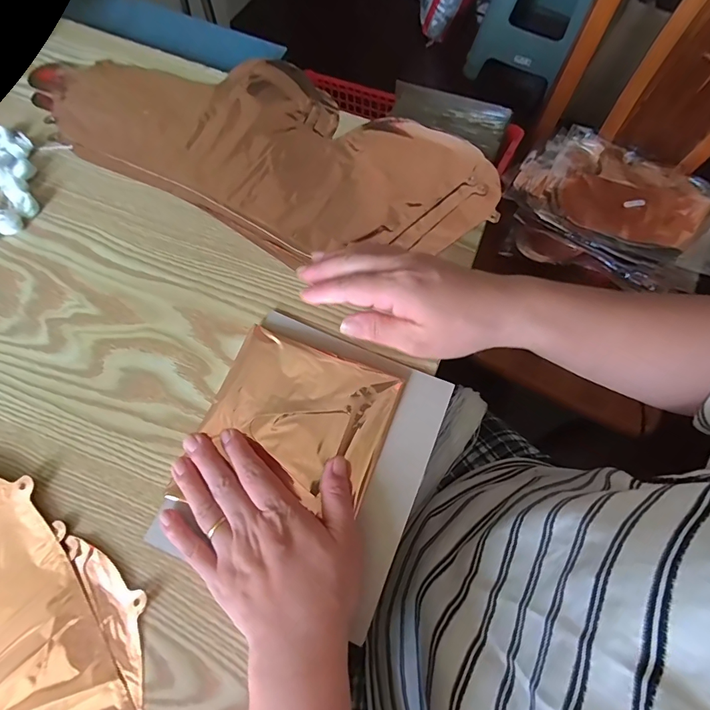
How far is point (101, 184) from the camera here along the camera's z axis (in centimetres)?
40.2

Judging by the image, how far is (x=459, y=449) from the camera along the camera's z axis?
49.9 centimetres

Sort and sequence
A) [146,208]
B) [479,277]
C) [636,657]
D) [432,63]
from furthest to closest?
1. [432,63]
2. [146,208]
3. [479,277]
4. [636,657]

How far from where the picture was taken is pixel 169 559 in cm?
29.1

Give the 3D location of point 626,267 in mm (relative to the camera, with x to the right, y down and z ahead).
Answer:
(439, -142, 681)

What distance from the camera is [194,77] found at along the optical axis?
454mm

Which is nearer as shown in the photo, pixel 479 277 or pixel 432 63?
pixel 479 277

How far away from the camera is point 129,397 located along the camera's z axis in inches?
13.00

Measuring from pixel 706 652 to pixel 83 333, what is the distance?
429mm

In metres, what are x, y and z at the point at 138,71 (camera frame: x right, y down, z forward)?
(-0.233, -0.305, 0.452)

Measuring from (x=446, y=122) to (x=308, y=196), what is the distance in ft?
1.544

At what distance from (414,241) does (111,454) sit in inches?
12.04

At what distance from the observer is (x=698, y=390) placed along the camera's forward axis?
0.953ft

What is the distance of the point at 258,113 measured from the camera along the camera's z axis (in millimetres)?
440

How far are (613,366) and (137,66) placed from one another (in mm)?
551

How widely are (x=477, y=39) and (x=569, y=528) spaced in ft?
6.349

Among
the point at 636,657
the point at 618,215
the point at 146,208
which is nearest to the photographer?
the point at 636,657

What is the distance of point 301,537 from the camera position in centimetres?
26.5

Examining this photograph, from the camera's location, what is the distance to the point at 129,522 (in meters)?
0.298

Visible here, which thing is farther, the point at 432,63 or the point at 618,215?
the point at 432,63

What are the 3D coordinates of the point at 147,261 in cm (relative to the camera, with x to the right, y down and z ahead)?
(-18.4, -8.3, 37.5)

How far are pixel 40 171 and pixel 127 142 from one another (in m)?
0.085

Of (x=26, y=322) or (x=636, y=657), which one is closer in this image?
(x=636, y=657)
